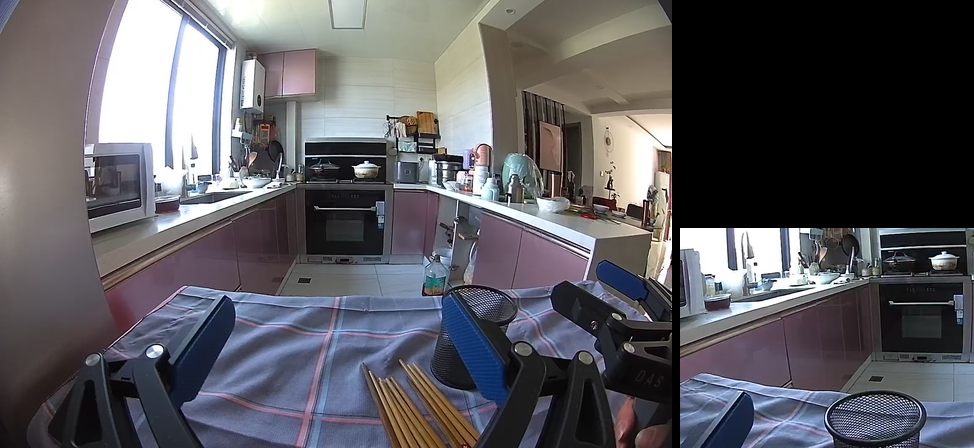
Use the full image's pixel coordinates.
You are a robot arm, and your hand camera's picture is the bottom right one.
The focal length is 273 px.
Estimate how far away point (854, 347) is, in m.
2.137
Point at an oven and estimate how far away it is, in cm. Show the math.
Pixel: (921, 317)
Opposite edges: (876, 319), (969, 319)
Span in the image = 969 - 876 = 93 px
Real span: about 84.2 cm
Distance = focal length * real span / span in the image = 273 * 84.2 / 93 = 247.2 cm
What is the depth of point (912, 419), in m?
0.242
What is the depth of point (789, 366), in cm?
121.8
